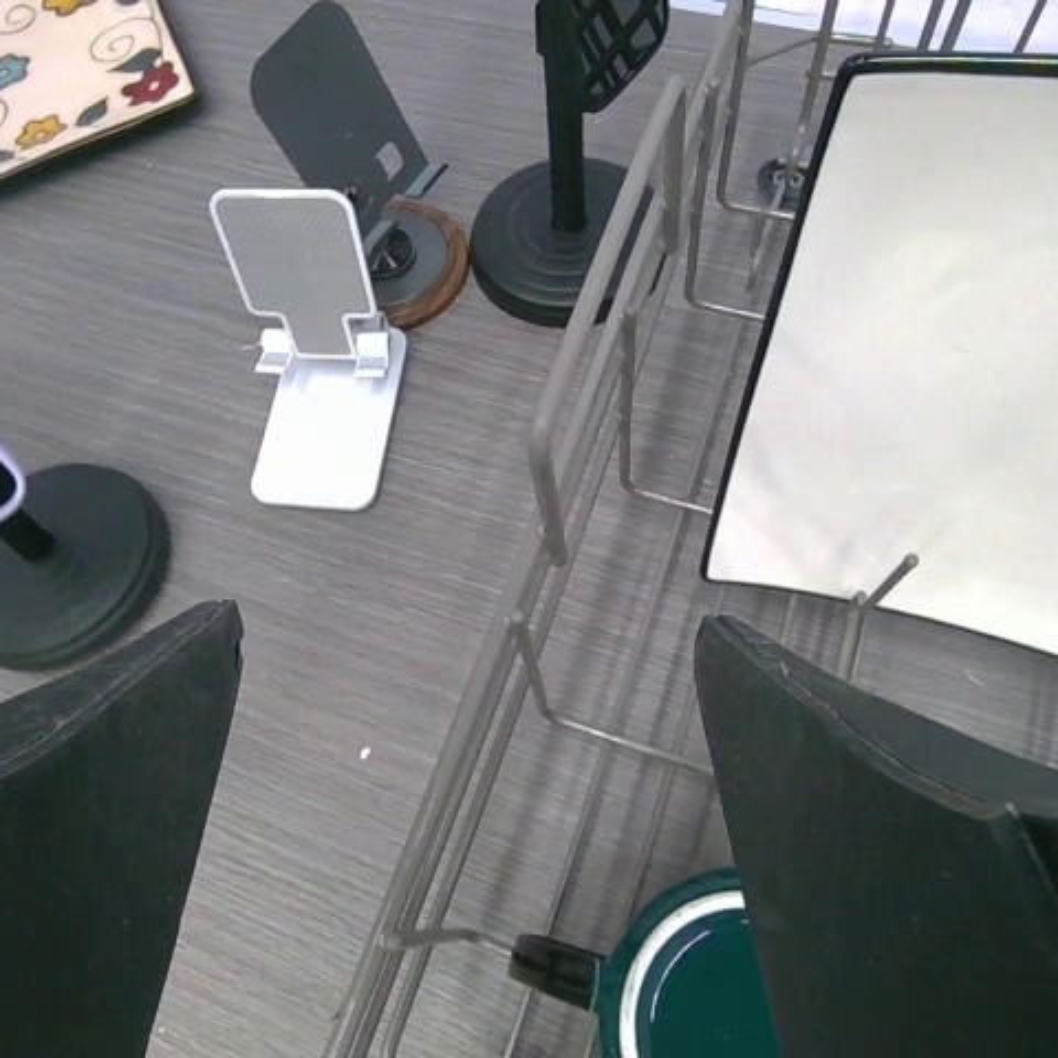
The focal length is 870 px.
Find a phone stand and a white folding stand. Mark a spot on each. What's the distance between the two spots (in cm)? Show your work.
Phone stand: at (322, 98), depth ≈ 39.4 cm
White folding stand: at (292, 243), depth ≈ 37.9 cm
Gap across the image ≈ 7.3 cm
Depth gap = 39.4 - 37.9 = 1.5 cm
Straight-line distance = sqrt(gap across the image^2 + depth gap^2) = sqrt(7.3^2 + 1.5^2) = 7.5 cm
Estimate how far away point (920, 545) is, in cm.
29.9
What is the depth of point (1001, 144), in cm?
18.4
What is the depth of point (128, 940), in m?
0.104
